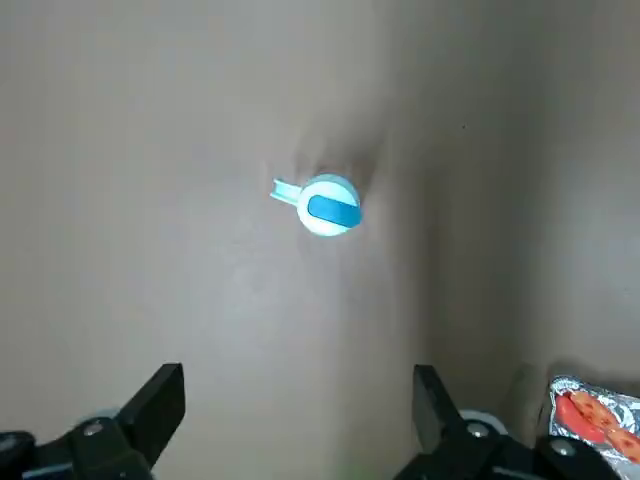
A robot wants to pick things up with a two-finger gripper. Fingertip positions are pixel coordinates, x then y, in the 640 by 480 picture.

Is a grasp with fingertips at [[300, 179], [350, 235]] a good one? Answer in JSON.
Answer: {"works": true}

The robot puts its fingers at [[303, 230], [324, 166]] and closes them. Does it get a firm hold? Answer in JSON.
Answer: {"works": true}

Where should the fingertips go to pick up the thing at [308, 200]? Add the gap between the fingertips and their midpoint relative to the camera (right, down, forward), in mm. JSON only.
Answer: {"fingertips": [[290, 197], [370, 210]], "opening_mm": 85, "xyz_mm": [9, -43, 408]}

